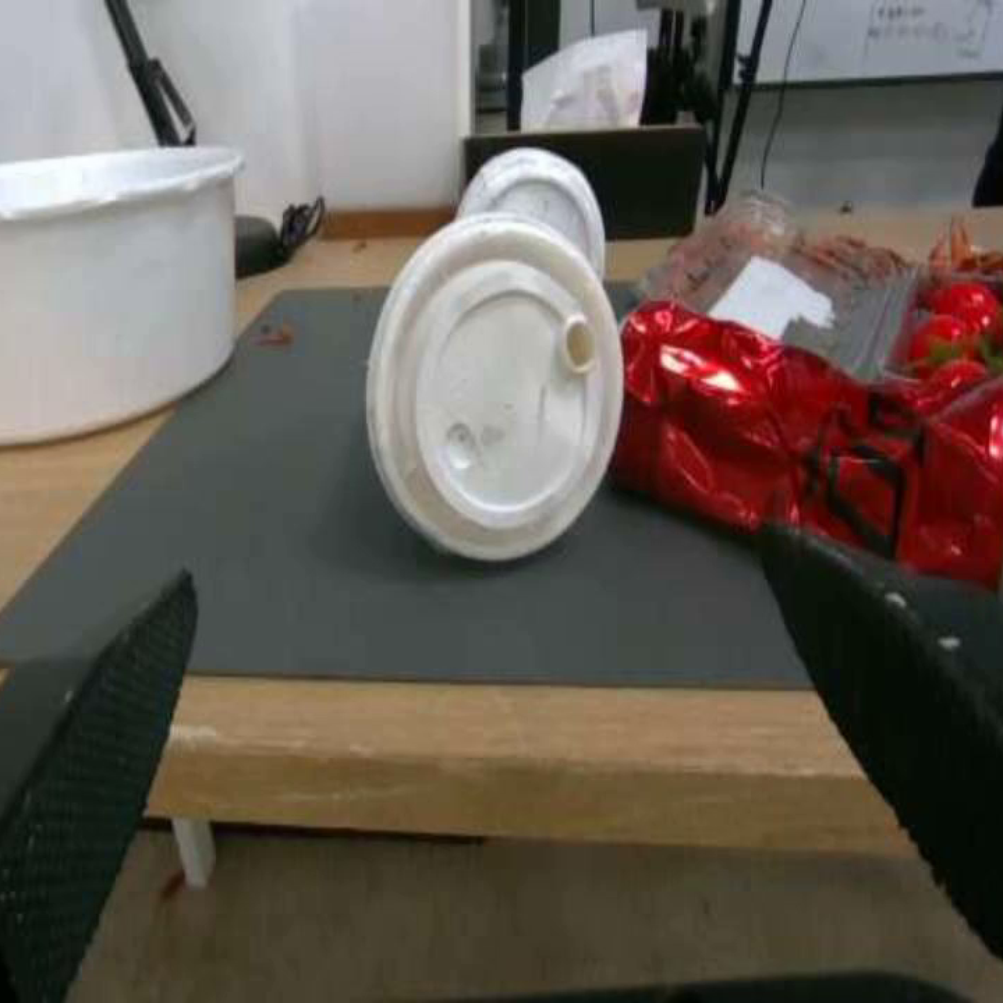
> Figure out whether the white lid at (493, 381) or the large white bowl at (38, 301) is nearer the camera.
the white lid
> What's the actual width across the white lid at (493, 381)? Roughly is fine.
around 9 centimeters
